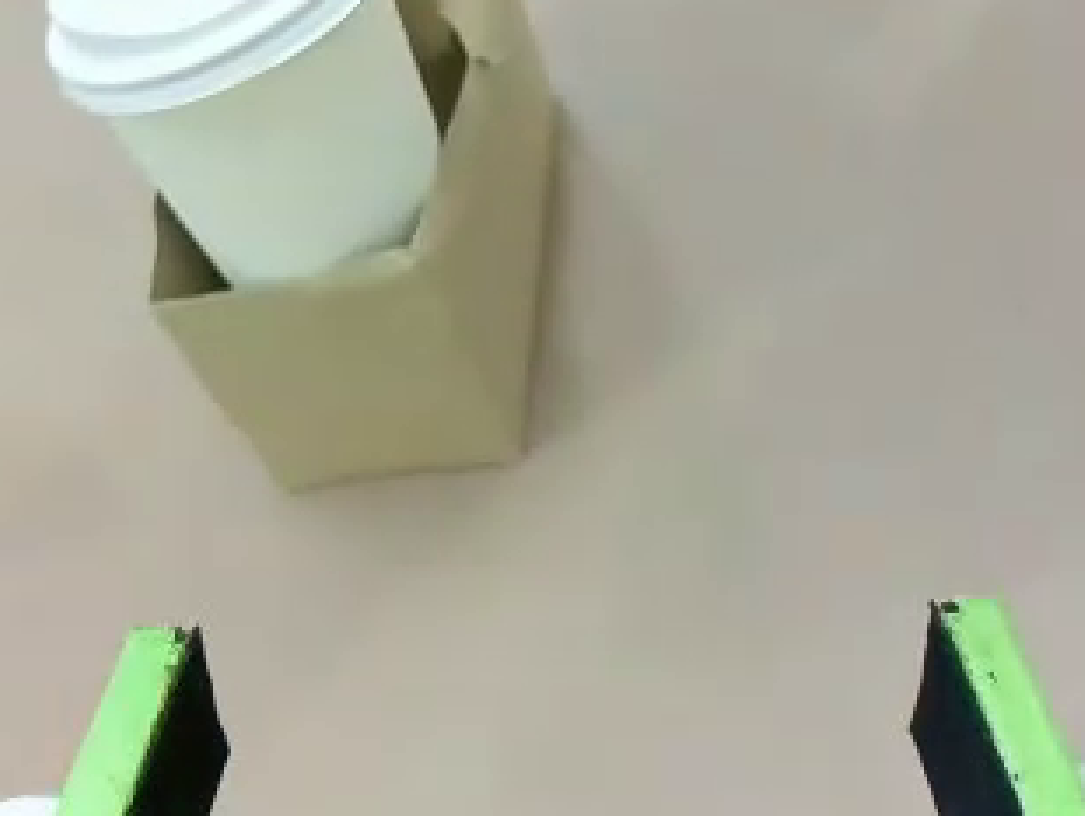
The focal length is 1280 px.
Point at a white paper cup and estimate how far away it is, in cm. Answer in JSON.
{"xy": [225, 19], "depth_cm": 28.3}
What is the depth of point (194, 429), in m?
0.436
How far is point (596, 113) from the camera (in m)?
0.481
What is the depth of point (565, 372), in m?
0.401
